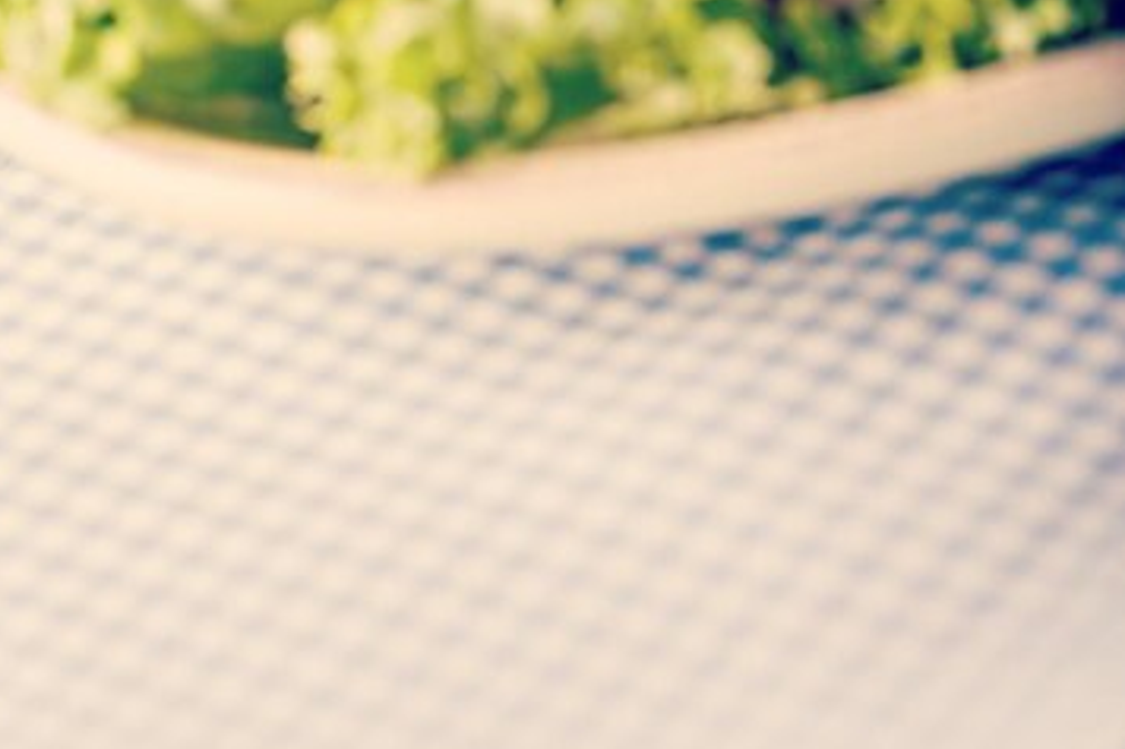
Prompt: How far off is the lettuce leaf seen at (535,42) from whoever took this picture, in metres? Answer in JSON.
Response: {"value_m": 0.360}

